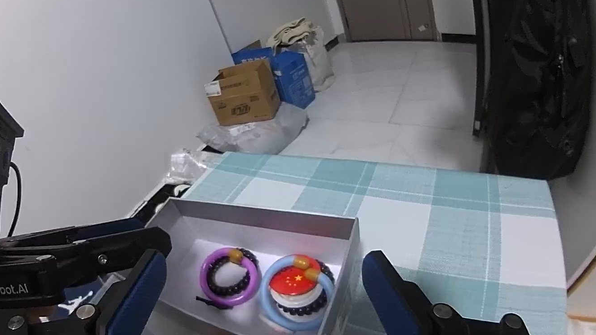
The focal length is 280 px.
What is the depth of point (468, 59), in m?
1.38
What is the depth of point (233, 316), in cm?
20.7
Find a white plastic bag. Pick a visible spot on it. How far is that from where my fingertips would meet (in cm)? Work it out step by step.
Where the fingertips would meet: pixel (267, 252), depth ≈ 12.9 cm
White plastic bag: pixel (266, 137), depth ≈ 110.0 cm
Forward = object depth - fingertip depth = 110.0 - 12.9 = 97.1 cm
Right of the fingertips ≈ 0.4 cm
Down from the fingertips ≈ -19.1 cm
Straight-line distance = √(forward² + right² + down²) = √(97.1² + 0.4² + (-19.1)²) = 99.0 cm
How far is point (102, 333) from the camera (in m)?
0.06
